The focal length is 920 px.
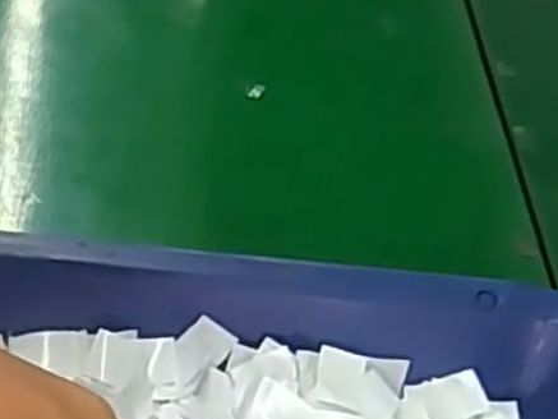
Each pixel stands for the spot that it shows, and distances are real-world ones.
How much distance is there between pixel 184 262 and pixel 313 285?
43mm

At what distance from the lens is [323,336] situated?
304 mm

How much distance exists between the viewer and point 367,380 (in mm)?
301

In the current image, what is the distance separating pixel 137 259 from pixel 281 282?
47 mm

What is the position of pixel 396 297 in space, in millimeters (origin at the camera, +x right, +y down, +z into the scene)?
(38, 28, 309)

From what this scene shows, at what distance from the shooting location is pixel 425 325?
0.310 meters

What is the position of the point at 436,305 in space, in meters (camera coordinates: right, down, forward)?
(0.051, 0.031, 0.310)

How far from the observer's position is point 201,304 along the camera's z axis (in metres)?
0.293

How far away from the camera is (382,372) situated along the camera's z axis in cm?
30.6

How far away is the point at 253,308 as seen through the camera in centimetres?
29.7

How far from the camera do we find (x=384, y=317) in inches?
12.13

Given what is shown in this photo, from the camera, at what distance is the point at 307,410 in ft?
0.941

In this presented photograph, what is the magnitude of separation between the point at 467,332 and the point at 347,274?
0.044 metres

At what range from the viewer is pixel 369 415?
29.2 cm

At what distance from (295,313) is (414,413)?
50mm

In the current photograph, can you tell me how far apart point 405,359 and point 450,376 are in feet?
0.057

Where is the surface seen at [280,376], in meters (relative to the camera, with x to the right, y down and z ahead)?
(0.000, 0.052, 0.294)

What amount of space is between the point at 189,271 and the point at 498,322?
102 mm
